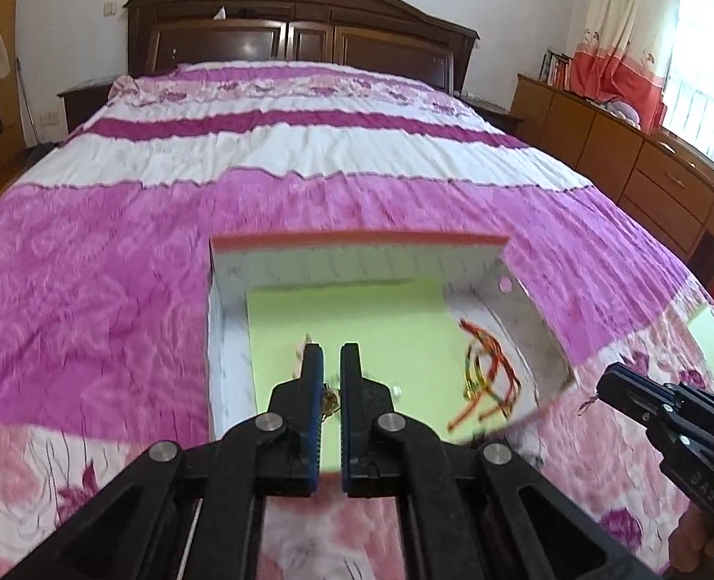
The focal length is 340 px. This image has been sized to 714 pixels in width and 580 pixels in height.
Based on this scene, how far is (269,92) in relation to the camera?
100.1 centimetres

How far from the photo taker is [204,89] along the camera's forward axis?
99.2 cm

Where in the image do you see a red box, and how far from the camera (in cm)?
[357, 240], 26.8 cm

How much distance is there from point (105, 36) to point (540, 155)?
220.2 cm

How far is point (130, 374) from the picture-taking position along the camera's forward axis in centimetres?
22.1

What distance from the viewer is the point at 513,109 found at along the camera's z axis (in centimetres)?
199.4

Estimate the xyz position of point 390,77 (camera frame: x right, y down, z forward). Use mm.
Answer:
(186, -1041, 1441)

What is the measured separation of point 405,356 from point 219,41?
1.795 m

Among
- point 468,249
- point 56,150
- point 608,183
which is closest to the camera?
point 468,249

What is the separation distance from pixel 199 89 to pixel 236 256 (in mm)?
1131

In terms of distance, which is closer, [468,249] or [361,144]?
[468,249]

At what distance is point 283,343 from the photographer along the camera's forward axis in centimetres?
27.5

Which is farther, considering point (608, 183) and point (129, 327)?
point (608, 183)

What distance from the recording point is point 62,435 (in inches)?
6.32

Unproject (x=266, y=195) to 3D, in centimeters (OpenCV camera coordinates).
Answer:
(-12.2, -12.8, 43.7)

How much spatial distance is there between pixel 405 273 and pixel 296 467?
260mm

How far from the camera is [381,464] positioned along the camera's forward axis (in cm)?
7.1

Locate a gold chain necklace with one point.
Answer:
(329, 400)

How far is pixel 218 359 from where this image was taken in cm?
24.0
